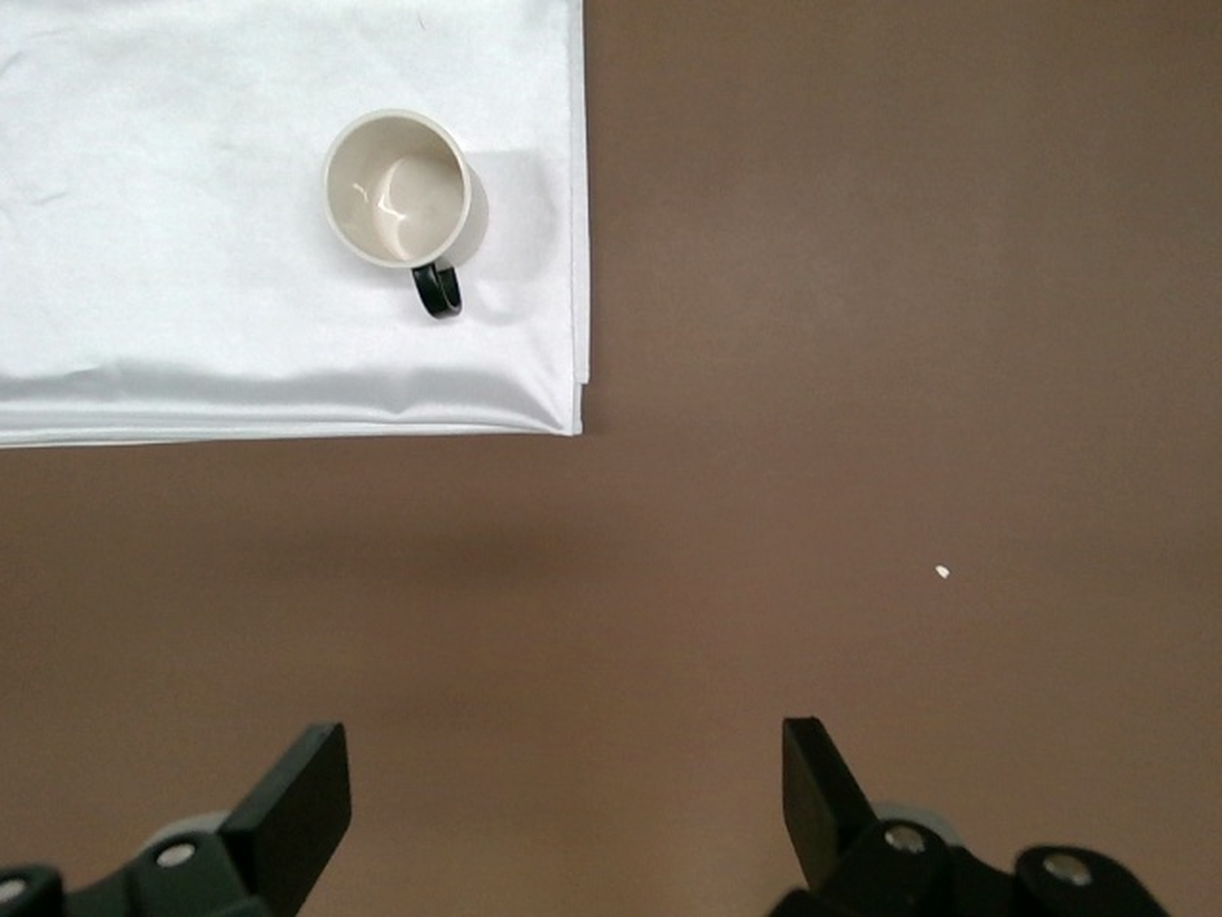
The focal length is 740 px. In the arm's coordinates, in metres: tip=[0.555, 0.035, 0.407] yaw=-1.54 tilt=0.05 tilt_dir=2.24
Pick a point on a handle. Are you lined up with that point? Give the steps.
Handle: pixel (434, 285)
Where the gripper would land: (618, 461)
Error right in the picture ~ -0.125 m
Error up in the picture ~ 0.131 m
Picture right, in the arm's axes = (cos(yaw), sin(yaw)) = (cos(-1.54), sin(-1.54)) = (0.031, -1.000)
Picture up, in the arm's axes = (-sin(yaw), cos(yaw)) = (1.000, 0.031)
Move = error right * picture right + error up * picture up = -0.125 * (0.031, -1.000) + 0.131 * (1.000, 0.031) = (0.127, 0.129) m
Goal = tip + move = (0.555, 0.035) + (0.127, 0.129) = (0.682, 0.164) m
Distance to move = sqrt(0.127**2 + 0.129**2) = 0.181 m
Lined up (within 0.02 m)? 0.181 >= 0.02, so no
